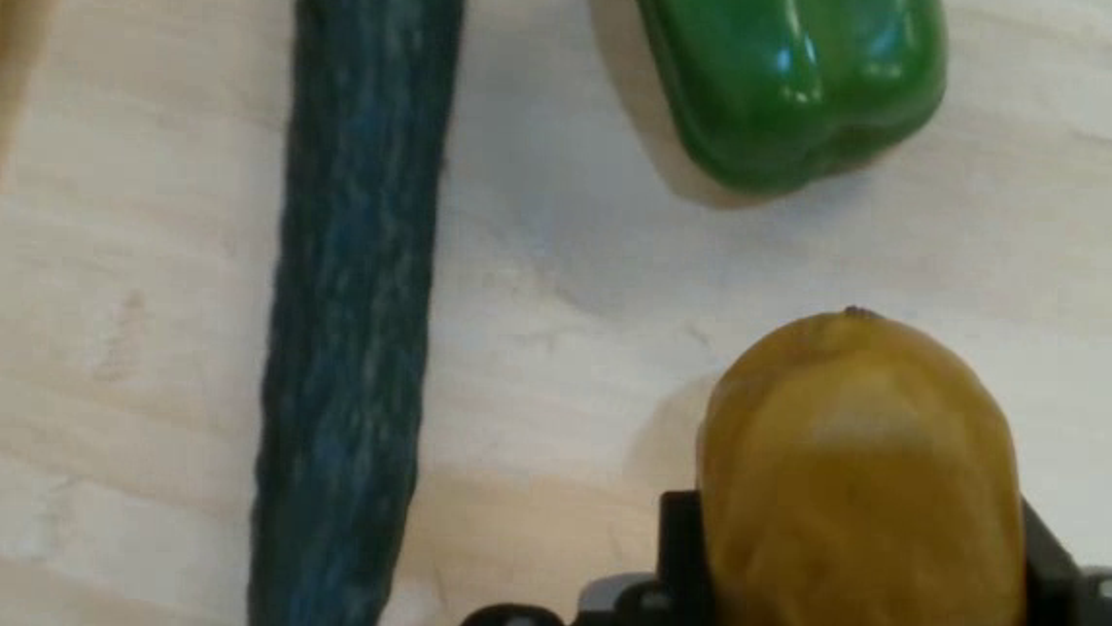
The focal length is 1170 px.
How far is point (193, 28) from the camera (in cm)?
32.1
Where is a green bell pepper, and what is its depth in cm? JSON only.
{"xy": [786, 22], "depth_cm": 24.4}
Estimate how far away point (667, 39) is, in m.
0.26
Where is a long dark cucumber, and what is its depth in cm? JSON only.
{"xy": [352, 372], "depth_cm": 27.4}
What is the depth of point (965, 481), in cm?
14.5
